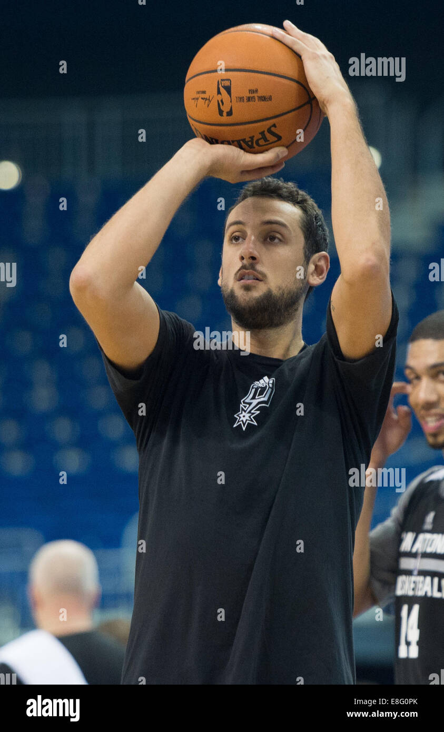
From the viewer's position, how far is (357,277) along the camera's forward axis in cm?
296

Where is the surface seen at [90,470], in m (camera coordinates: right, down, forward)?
(-1.05, 0.84, 12.32)

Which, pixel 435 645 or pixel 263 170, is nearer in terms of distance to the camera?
pixel 263 170

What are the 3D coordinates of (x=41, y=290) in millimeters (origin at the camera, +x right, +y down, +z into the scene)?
(-1530, -642, 13102)

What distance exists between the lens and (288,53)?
3529 mm

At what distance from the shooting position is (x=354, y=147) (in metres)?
3.15

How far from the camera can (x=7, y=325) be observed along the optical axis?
1301cm

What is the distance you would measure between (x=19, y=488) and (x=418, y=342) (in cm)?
634

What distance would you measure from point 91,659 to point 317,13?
334 inches

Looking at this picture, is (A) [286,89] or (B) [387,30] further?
(B) [387,30]

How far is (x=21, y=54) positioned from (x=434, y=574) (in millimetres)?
8621

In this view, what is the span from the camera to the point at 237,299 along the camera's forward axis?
11.1 ft

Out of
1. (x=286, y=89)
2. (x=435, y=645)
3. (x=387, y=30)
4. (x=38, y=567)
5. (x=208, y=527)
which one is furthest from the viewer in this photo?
(x=387, y=30)

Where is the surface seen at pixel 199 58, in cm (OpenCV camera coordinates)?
(-5, -74, 370)

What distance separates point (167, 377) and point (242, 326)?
0.26m

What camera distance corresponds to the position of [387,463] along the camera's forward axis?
11633 millimetres

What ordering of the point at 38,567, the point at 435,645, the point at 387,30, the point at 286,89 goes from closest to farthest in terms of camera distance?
the point at 286,89 → the point at 435,645 → the point at 38,567 → the point at 387,30

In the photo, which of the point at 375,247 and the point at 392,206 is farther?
the point at 392,206

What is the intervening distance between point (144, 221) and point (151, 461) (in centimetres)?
50

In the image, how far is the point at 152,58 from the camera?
13.0 metres

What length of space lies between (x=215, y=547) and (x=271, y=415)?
36 cm

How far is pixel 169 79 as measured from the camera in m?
13.1

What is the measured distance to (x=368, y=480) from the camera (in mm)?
5371
